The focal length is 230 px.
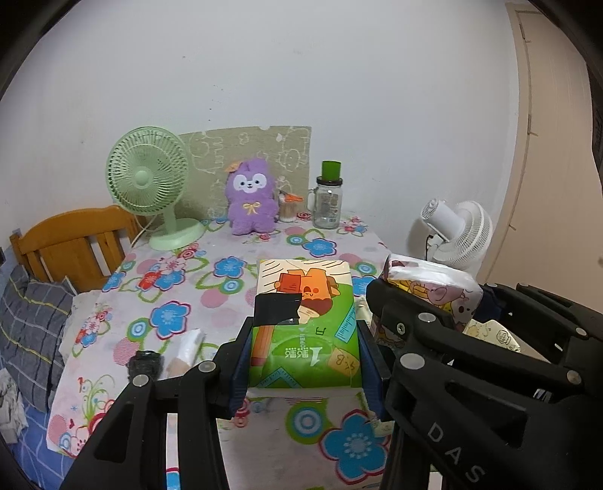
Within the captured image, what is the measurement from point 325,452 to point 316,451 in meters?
0.010

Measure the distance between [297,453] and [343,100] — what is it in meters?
0.803

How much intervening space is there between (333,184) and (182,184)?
37.0cm

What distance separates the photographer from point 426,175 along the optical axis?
0.747 m

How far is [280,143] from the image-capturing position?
0.616 meters

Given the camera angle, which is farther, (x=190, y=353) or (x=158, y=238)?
(x=158, y=238)

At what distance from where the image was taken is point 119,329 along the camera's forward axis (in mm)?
304

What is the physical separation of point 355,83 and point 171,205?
24.72 inches

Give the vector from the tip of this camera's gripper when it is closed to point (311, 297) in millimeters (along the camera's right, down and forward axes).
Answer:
(4, -18, -18)

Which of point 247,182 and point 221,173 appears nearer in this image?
point 247,182

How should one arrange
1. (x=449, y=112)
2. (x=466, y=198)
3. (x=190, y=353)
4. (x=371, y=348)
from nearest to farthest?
(x=371, y=348) → (x=190, y=353) → (x=449, y=112) → (x=466, y=198)

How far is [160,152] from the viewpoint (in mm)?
372

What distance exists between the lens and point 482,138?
0.674 meters

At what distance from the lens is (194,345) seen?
0.943 ft

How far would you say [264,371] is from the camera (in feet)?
0.292

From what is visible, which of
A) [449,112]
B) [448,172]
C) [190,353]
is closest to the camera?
[190,353]

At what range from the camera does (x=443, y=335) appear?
0.200 feet

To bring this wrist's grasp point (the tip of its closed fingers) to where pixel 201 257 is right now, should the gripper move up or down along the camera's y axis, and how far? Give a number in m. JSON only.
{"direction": "up", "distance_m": 0.049}

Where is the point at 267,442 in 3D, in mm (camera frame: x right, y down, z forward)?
(-41, 200, 199)

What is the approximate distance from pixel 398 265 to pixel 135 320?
427mm

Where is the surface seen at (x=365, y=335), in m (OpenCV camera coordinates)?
(0.027, 0.031, 0.095)

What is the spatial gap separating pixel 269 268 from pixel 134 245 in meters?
0.637

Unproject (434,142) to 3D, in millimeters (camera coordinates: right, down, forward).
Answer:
(486, -448, 677)

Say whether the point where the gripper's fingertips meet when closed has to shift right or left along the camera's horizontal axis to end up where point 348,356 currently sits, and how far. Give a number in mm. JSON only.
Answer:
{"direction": "right", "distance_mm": 19}

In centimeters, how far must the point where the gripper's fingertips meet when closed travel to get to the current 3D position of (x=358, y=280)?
34.0

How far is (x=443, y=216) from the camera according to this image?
662mm
